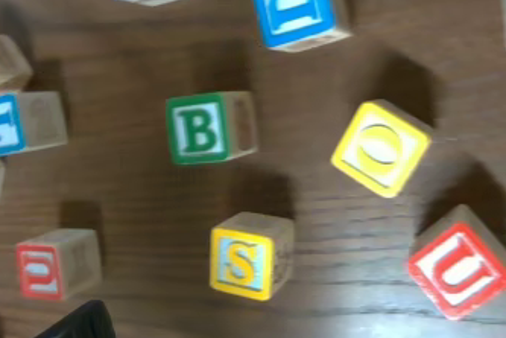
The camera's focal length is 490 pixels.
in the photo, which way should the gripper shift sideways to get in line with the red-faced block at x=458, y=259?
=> right
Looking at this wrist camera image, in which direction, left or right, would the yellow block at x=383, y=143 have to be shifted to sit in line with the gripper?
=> left
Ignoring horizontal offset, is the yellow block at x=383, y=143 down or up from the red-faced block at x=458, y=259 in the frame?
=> up
